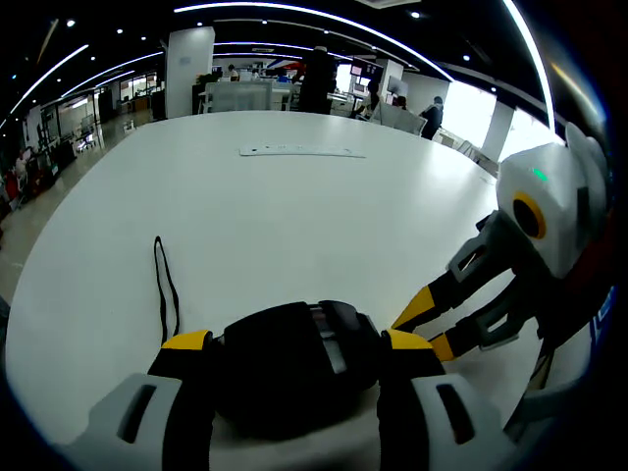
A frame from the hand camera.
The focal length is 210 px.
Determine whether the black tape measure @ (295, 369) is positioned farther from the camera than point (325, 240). No
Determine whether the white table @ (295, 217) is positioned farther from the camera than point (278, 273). Yes
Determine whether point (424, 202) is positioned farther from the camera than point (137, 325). Yes
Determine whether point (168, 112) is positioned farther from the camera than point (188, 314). Yes
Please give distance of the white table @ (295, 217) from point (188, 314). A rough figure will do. 163 mm
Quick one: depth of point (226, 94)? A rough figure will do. 1182 mm
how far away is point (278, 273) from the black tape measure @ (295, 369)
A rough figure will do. 123 mm
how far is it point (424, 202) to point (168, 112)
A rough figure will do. 5604 mm
